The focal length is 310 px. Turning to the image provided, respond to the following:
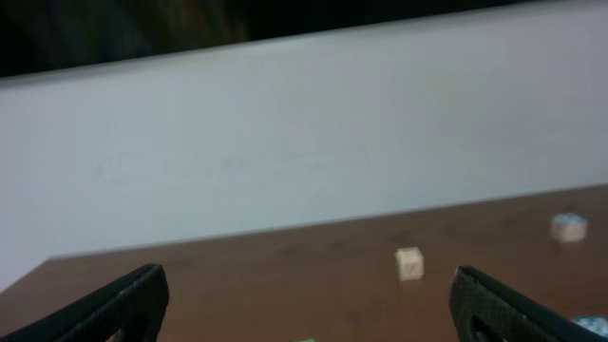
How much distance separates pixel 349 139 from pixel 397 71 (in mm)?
165

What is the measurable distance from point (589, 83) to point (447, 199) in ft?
1.182

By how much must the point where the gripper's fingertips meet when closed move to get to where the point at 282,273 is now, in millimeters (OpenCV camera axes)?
(-38, 131, 405)

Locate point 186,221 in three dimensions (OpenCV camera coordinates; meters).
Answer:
(-0.271, 0.115, 0.698)

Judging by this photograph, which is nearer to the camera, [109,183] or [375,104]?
[375,104]

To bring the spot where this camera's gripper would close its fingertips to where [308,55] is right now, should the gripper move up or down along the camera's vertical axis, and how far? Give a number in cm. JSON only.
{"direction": "up", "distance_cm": 26.2}

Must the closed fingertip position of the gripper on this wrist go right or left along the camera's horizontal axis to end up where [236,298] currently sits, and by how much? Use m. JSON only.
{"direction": "left", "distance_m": 0.102}

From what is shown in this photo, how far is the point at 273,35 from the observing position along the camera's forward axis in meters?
0.612

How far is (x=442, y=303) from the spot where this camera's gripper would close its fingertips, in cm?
36.8

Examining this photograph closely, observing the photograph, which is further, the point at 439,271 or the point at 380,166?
the point at 380,166

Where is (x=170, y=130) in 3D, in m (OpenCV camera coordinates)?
(-0.285, -0.085, 0.647)

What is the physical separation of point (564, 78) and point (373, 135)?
0.399 metres

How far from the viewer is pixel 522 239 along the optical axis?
49.9 cm

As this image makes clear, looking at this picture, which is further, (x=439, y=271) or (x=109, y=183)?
(x=109, y=183)

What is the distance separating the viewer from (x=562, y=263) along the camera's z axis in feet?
1.414

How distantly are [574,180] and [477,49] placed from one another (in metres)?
0.368

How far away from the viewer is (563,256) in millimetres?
444

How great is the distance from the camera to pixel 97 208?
2.268ft

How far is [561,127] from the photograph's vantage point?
643 mm

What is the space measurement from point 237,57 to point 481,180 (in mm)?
578

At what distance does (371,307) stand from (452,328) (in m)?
0.096

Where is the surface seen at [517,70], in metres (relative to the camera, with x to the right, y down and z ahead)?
(0.424, -0.202, 0.615)

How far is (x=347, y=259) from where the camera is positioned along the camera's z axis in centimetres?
51.2

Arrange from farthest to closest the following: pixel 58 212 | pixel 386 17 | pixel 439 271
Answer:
pixel 58 212, pixel 386 17, pixel 439 271

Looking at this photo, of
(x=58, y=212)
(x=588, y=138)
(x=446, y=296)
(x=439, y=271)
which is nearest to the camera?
(x=446, y=296)

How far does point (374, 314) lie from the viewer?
1.271ft

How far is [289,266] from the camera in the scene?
516mm
